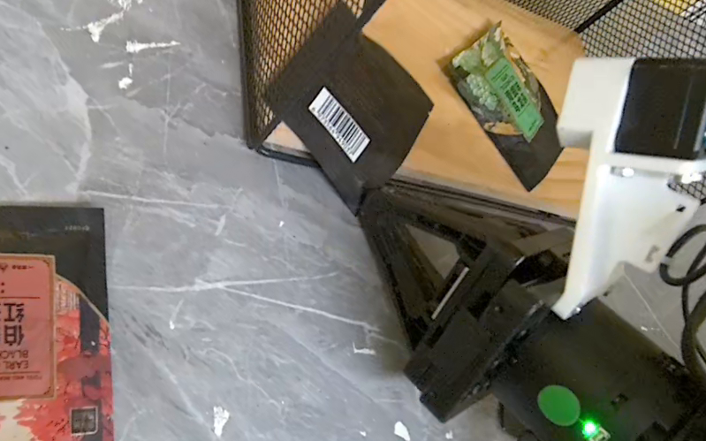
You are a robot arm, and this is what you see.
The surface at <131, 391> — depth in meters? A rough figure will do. It's 0.21 m away.
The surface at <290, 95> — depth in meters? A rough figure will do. It's 0.27 m away.
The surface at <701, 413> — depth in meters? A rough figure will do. It's 0.23 m away.
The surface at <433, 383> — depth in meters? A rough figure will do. It's 0.24 m away.
